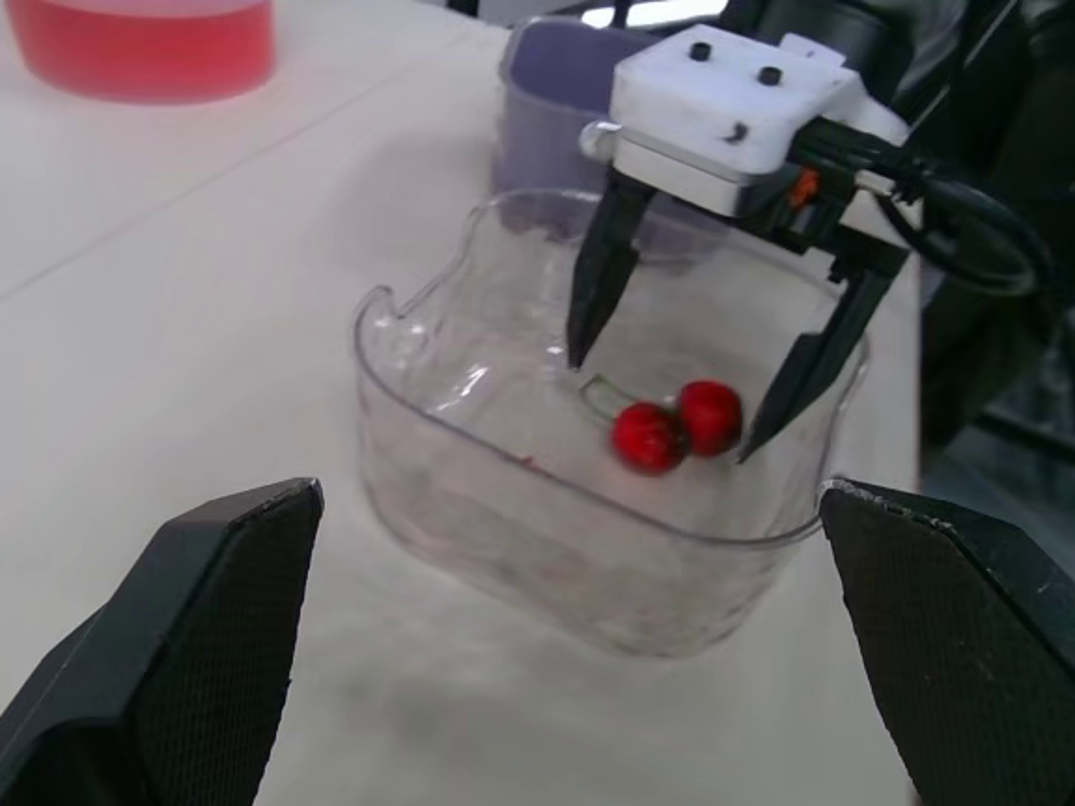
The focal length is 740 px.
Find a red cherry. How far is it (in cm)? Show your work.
Pixel: (708, 405)
Endpoints: (710, 381), (710, 456)
Apparent size = 456 - 381 = 75 px
Physical size ≈ 3.1 cm
Distance from the camera = focal length × physical size / apparent size = 740 × 3.1 / 75 = 30.6 cm
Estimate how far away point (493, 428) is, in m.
0.297
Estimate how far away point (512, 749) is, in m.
0.208
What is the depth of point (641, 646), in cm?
23.7
